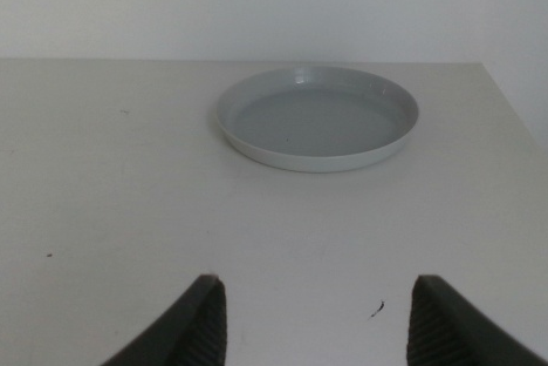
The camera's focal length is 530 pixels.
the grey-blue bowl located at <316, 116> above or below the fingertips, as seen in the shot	above
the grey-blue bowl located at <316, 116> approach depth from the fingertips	16 inches
